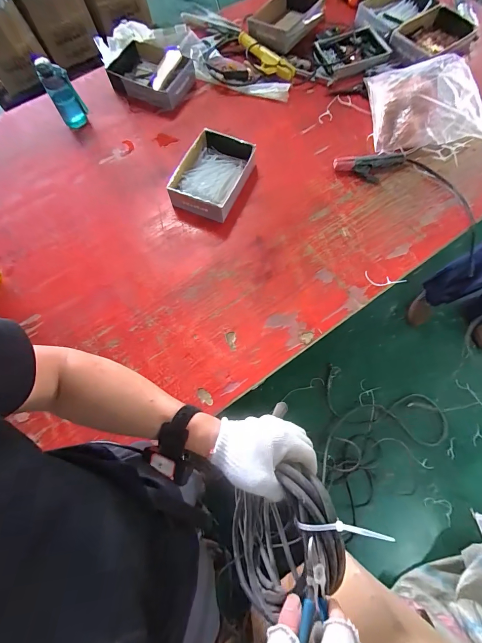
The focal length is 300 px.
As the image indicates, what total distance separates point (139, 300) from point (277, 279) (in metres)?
0.371

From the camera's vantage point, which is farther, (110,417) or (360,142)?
(360,142)

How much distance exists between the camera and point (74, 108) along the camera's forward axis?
37.09 inches

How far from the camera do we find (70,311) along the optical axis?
0.784 m

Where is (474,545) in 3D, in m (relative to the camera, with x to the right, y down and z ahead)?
(0.929, 0.891, 1.211)

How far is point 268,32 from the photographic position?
1031mm

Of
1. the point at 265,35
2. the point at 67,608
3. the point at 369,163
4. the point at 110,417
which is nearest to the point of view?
the point at 67,608

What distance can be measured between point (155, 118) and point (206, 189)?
0.363 meters

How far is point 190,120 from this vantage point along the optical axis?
3.294ft

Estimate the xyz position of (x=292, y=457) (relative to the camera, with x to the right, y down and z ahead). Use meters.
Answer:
(0.065, 0.174, 0.388)

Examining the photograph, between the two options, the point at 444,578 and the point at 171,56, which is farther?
the point at 444,578

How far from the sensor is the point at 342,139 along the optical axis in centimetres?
97.6

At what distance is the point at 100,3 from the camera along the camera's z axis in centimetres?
171.6

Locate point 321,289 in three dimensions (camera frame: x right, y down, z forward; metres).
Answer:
(0.213, -0.084, 0.806)

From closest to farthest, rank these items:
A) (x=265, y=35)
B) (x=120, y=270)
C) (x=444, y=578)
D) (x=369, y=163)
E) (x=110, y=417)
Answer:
(x=110, y=417) < (x=120, y=270) < (x=369, y=163) < (x=265, y=35) < (x=444, y=578)

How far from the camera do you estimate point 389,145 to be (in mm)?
926

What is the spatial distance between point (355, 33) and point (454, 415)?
1.616 m

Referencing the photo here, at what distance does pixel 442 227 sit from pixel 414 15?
0.909 m

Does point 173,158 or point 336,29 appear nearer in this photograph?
point 173,158

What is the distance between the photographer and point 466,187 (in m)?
0.909

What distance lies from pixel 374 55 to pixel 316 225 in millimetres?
703

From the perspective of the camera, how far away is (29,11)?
5.355 feet

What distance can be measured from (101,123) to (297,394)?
4.393ft
